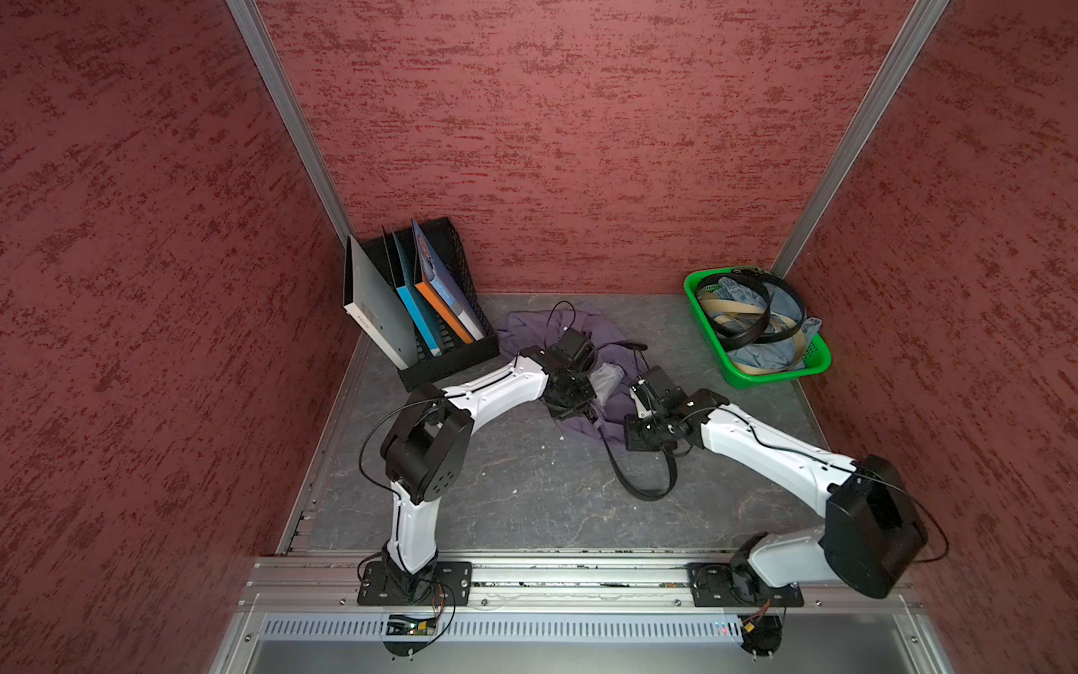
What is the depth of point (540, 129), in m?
0.876
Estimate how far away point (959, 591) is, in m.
0.675
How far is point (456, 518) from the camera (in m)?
0.829
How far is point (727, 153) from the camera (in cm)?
92.5
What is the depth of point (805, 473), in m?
0.471
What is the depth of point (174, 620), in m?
0.606
